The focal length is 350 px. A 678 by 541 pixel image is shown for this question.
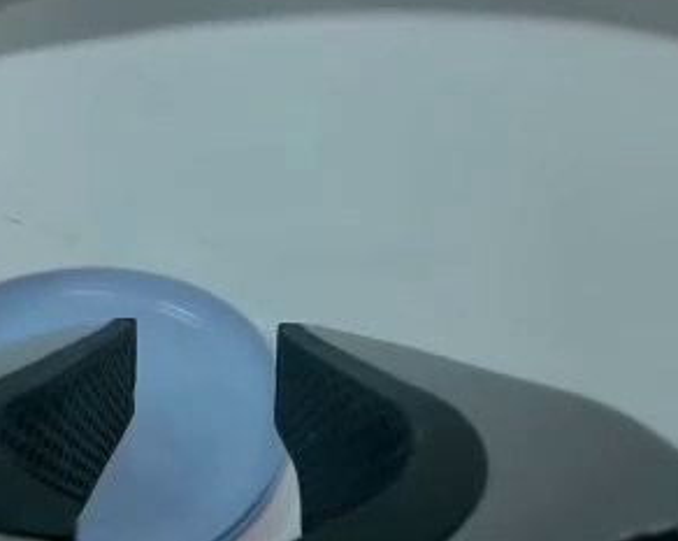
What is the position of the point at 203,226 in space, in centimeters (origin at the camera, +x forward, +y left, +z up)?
(46.2, 18.4, 5.5)

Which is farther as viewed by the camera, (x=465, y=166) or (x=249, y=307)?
(x=249, y=307)

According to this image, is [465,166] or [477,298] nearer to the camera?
[465,166]

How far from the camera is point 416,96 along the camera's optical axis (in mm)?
381

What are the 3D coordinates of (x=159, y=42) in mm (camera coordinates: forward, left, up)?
(355, 227, 300)

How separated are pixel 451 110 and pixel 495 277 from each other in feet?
0.680

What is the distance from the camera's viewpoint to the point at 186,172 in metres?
0.431

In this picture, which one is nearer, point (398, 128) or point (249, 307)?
point (398, 128)

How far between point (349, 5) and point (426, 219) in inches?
10.49

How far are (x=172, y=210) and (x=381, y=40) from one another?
14.10 inches

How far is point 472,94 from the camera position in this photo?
378 millimetres

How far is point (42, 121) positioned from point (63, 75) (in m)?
0.100

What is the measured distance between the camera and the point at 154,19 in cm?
34.0

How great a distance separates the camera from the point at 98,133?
0.413 meters

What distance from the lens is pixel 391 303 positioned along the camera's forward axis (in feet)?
1.586

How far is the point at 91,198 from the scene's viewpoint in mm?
458

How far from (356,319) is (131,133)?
41.1 centimetres

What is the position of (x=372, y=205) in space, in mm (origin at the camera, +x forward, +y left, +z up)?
(435, -42, 76)

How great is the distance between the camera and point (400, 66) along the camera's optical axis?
367 millimetres

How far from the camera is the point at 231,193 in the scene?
1.442 feet

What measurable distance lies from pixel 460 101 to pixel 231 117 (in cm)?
27.8
